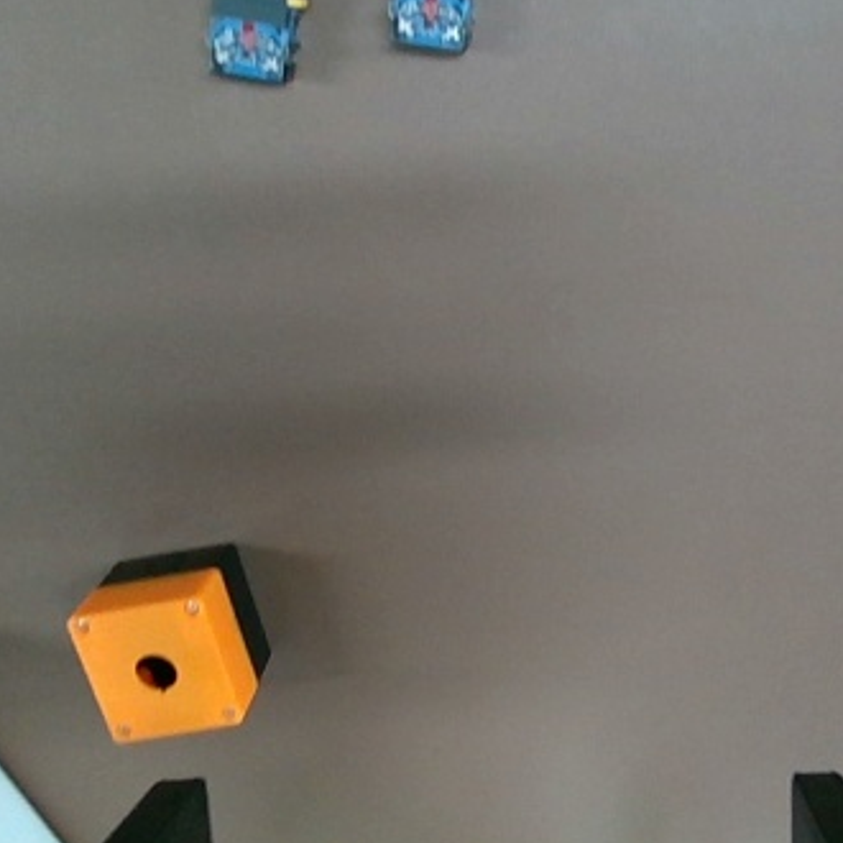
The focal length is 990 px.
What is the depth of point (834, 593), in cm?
57.6
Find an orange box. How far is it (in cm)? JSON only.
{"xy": [167, 634], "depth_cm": 50.4}
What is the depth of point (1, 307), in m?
0.505
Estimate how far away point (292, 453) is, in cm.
53.7
